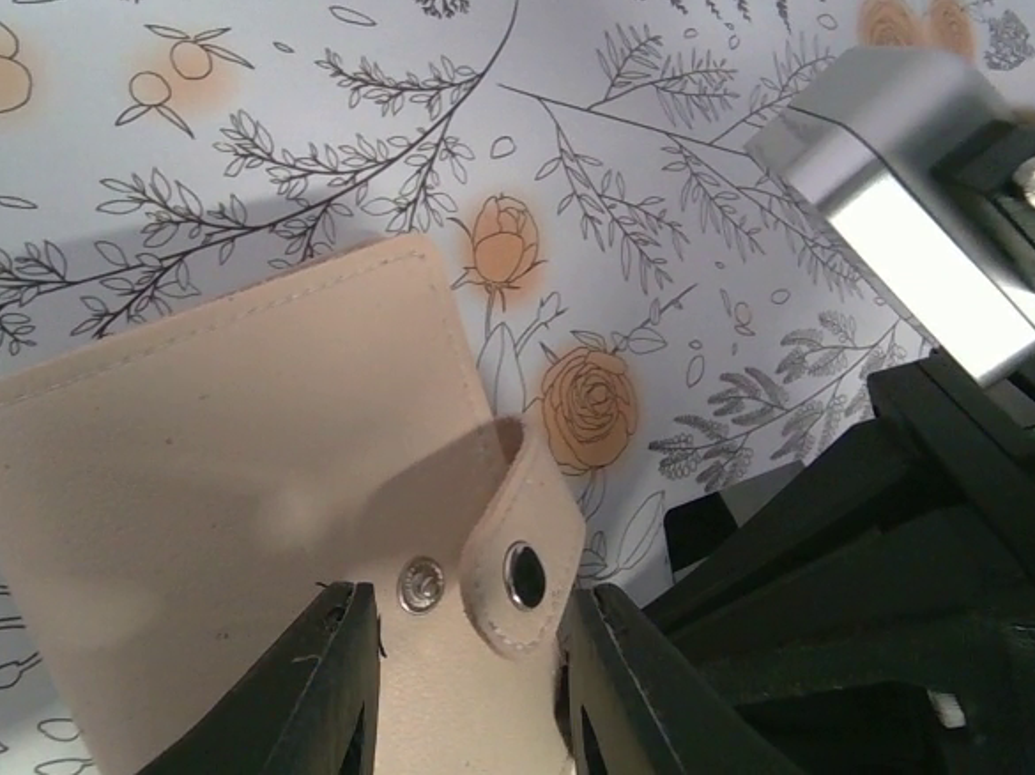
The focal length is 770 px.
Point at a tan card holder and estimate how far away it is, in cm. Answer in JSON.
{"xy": [253, 452], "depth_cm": 10.6}
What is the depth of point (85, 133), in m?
0.118
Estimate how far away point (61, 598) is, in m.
0.096
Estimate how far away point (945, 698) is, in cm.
11.4
